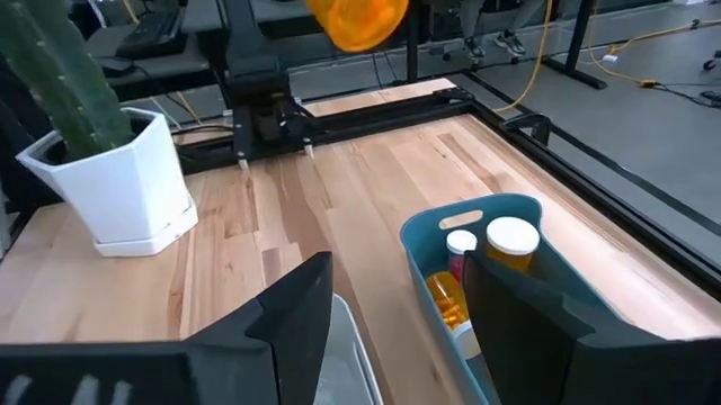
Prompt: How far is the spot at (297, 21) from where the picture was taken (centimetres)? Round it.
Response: 86 cm.

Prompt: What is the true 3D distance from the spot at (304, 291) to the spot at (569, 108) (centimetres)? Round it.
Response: 288 cm.

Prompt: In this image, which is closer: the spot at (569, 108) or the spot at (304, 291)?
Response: The spot at (304, 291).

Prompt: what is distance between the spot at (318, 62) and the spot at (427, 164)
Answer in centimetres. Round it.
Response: 317 cm.

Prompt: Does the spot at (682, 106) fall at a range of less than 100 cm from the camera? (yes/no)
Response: No.

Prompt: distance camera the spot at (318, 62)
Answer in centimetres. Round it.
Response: 341 cm.

